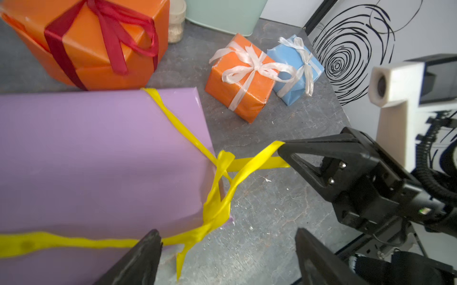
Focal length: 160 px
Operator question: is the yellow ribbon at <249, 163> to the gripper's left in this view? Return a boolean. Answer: false
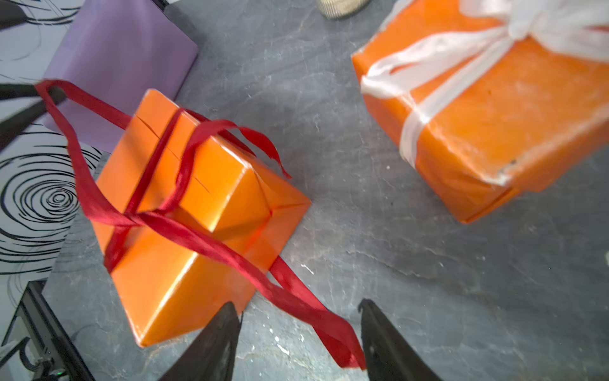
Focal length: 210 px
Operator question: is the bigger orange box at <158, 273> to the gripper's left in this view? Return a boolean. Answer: true
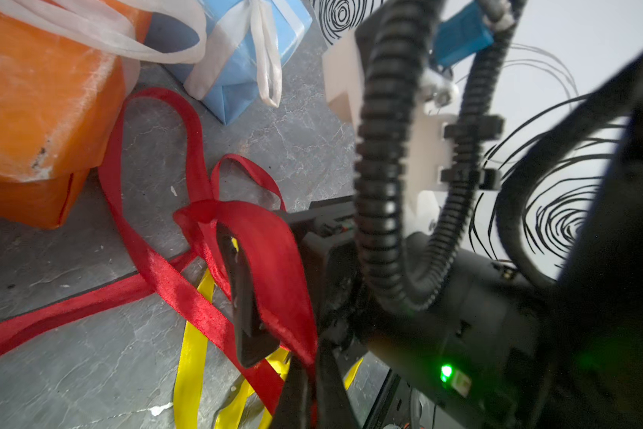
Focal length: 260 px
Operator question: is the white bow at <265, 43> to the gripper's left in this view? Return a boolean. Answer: true
